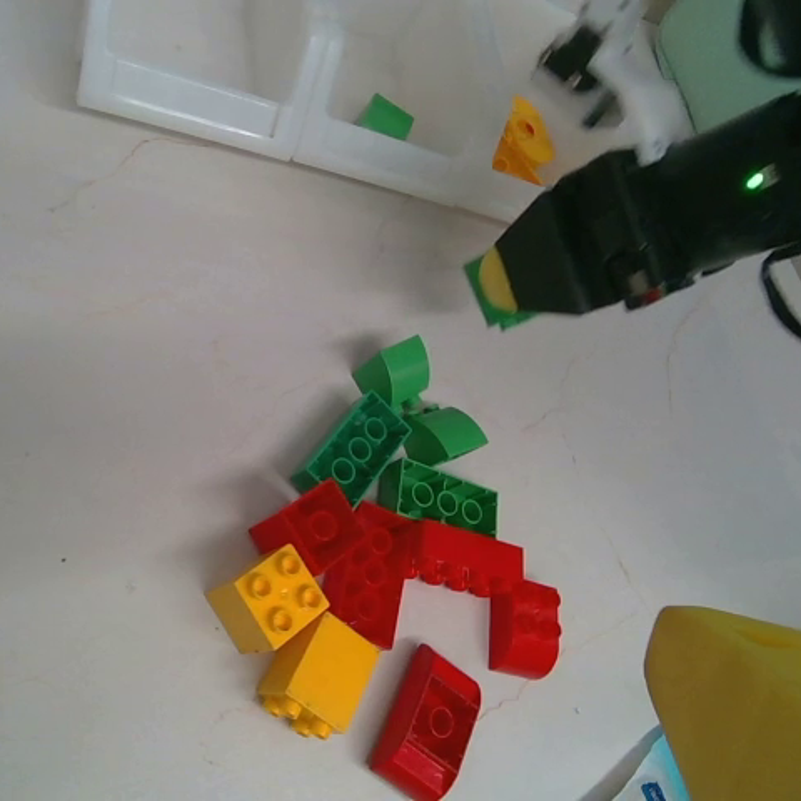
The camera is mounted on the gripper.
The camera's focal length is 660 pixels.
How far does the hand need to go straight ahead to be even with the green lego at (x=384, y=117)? 0.390m in the pointing direction.
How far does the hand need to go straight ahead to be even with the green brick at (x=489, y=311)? 0.256m in the pointing direction.
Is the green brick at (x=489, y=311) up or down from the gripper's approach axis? Move the gripper down.
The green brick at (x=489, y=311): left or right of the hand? From what I can see, right.
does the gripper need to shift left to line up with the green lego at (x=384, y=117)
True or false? false
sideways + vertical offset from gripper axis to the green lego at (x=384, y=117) Shift 0.046m to the right and 0.053m up.
